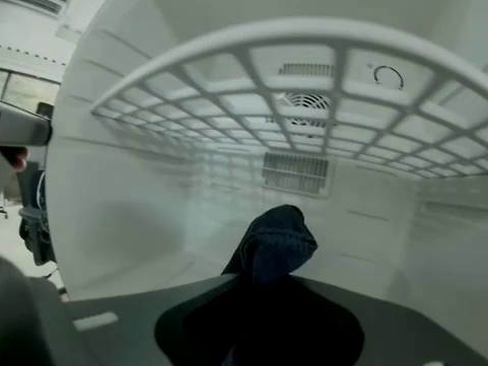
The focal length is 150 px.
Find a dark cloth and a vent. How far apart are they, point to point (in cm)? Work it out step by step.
Dark cloth: pixel (277, 243), depth: about 9.5 cm
Vent: pixel (302, 174), depth: about 20.3 cm
Offset across the image: about 7.7 cm
Depth offset = 20.3 - 9.5 = 10.8 cm
Distance = sqrt(offset across the image^2 + depth offset^2) = sqrt(7.7^2 + 10.8^2) = 13.3 cm
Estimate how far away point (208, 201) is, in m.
0.250
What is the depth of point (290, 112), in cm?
8.9
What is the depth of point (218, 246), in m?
0.250
